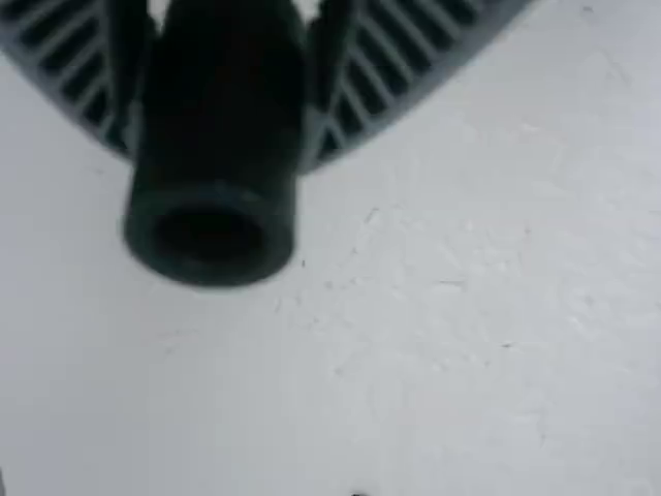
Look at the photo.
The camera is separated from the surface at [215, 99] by 5.3 cm.
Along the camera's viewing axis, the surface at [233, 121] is 5.2 cm out.
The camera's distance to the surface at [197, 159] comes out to 5.0 cm.
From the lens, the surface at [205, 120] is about 5.2 cm away.
